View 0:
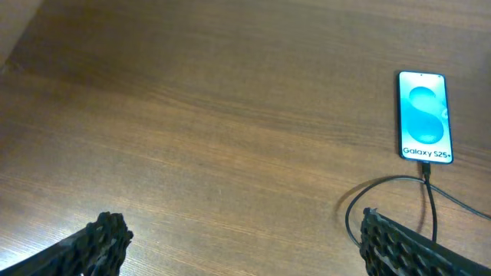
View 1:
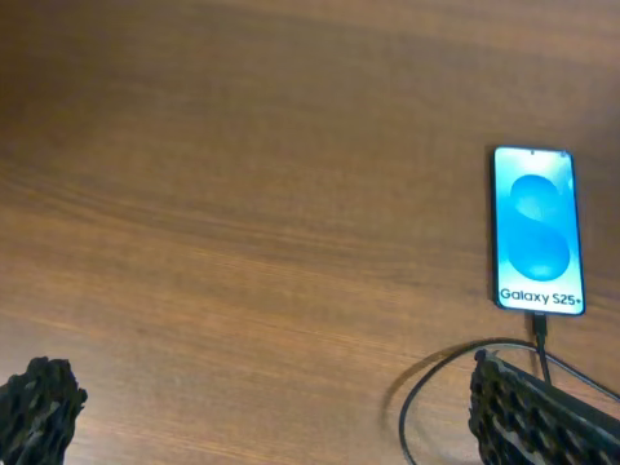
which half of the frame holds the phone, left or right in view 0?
right
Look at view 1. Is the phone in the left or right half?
right
